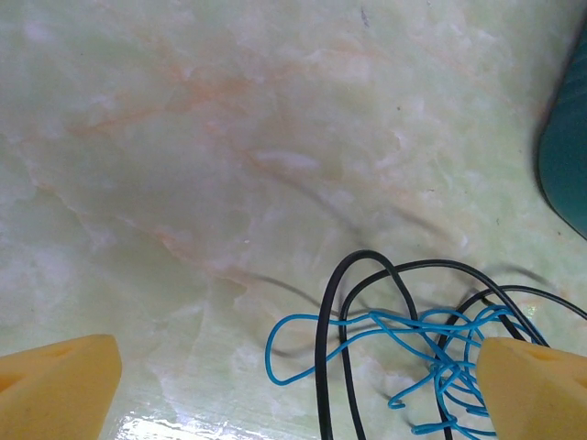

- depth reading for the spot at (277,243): 16.3 cm.
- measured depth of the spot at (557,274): 22.5 cm.
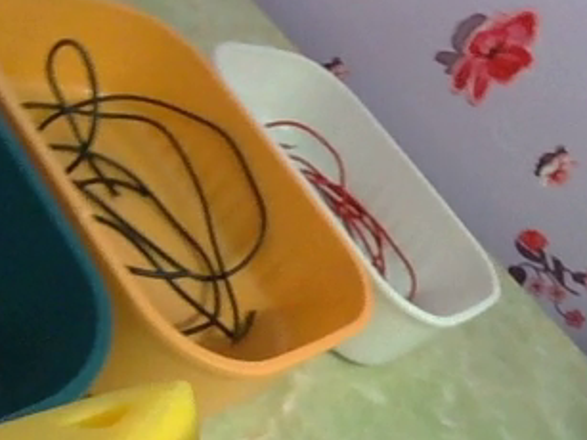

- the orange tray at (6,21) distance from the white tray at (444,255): 33.5 cm.
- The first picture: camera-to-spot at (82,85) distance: 13.9 cm.
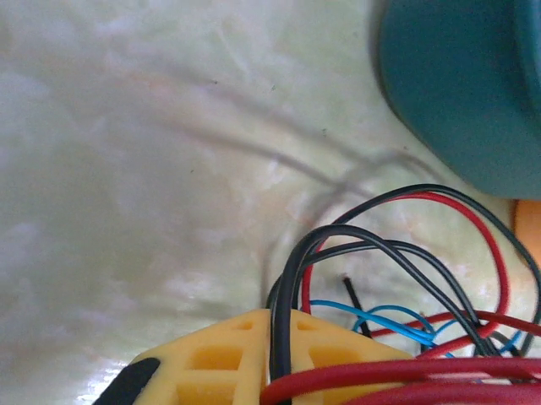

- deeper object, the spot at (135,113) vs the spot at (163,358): The spot at (135,113).
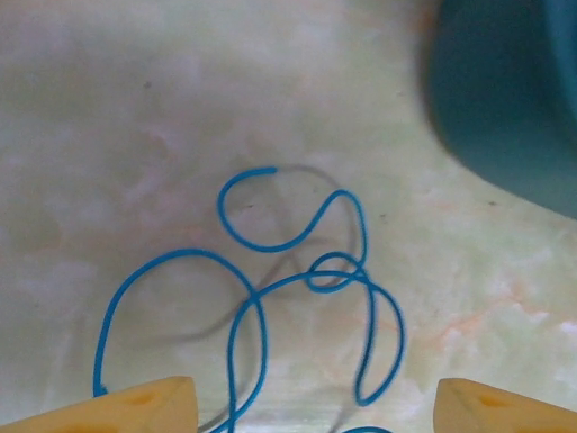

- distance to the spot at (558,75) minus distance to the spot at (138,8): -3.1 cm.
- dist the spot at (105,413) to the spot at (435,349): 12.6 cm.
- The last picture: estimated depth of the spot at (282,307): 14.4 cm.
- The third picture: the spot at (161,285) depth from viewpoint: 10.5 cm.
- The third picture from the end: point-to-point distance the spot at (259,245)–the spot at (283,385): 8.1 cm.
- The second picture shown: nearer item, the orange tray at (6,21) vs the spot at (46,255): The spot at (46,255).
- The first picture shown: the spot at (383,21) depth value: 18.9 cm.
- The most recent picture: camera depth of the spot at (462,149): 15.9 cm.
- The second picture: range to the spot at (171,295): 41.2 cm.
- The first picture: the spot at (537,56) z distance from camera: 22.8 cm.
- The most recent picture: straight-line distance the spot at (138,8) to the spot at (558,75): 11.8 cm.
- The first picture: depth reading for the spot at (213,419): 14.9 cm.
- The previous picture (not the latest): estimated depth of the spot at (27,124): 8.6 cm.
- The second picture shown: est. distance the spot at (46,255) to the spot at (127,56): 20.7 cm.
